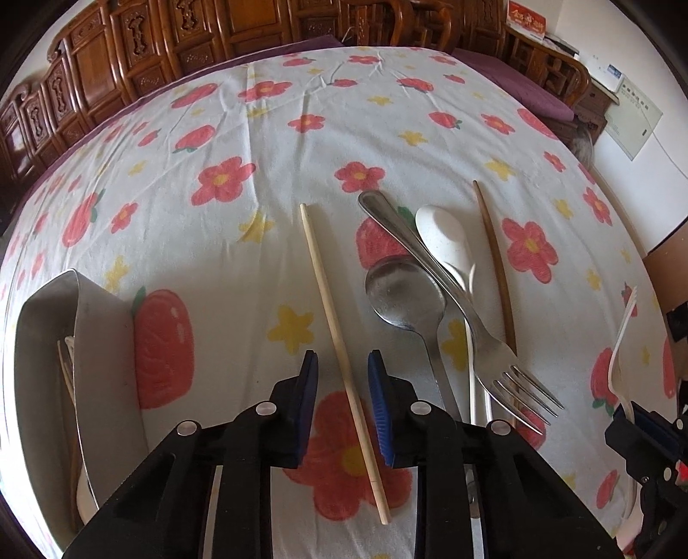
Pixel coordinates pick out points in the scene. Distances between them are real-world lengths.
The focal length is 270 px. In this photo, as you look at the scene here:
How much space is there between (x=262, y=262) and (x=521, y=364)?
165 millimetres

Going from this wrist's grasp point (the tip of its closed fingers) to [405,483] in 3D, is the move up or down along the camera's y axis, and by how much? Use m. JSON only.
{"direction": "down", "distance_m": 0.061}

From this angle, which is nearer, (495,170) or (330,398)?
(330,398)

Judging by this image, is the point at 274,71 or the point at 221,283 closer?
the point at 221,283

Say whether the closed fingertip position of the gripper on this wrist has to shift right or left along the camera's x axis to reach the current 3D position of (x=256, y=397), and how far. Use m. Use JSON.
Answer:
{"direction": "left", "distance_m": 0.044}

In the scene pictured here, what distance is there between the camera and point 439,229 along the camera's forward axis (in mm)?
141

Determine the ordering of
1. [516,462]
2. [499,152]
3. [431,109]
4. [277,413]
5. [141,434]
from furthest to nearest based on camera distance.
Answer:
1. [431,109]
2. [499,152]
3. [141,434]
4. [277,413]
5. [516,462]

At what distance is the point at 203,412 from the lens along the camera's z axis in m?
0.118

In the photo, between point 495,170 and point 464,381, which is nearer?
point 464,381

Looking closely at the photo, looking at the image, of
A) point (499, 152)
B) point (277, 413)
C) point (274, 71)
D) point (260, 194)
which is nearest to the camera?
point (277, 413)

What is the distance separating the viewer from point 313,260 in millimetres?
150

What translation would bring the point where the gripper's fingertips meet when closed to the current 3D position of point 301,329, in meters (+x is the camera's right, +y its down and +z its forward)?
(-0.022, -0.016, 0.006)

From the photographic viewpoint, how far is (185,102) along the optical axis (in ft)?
0.855

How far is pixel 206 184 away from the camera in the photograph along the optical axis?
0.182 meters

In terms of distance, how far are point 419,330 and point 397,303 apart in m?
0.018

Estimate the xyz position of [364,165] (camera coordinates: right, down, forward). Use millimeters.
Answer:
(16, -96, 184)

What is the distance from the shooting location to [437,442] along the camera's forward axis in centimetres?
6.2

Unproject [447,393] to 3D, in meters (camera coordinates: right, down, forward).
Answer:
(0.053, 0.052, 0.121)

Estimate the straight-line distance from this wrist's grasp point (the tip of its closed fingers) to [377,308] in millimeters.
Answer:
32

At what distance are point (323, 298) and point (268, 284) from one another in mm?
33

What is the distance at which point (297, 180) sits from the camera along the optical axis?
178 millimetres

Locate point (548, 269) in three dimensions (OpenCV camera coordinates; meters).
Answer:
(0.149, -0.017, 0.150)

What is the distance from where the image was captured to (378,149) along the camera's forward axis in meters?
0.192

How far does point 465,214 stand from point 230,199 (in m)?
0.169

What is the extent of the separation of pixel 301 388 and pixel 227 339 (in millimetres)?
65

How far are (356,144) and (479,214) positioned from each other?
0.374 feet

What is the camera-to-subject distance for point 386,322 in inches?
5.41
